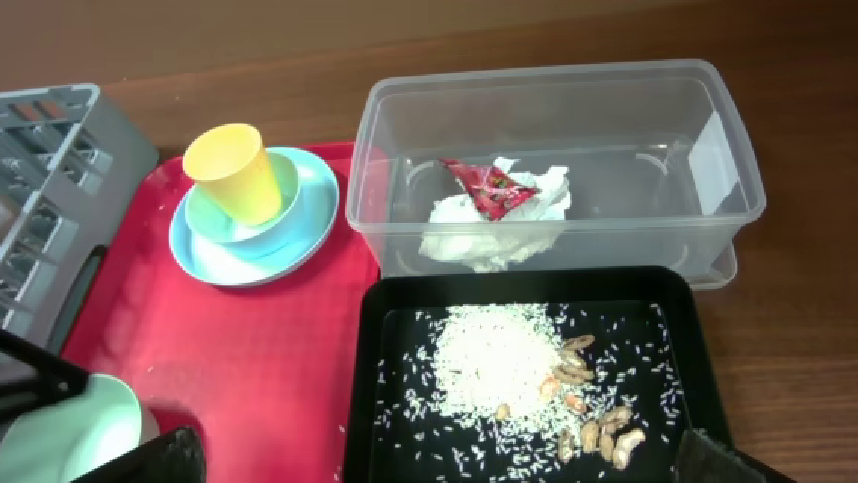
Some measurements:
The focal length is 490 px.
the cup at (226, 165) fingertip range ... 17 inches
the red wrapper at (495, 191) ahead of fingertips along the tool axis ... 15 inches
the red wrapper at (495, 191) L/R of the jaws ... right
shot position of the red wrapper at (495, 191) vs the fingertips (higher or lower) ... higher
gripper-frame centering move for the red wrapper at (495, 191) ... right 2 inches, then down 2 inches
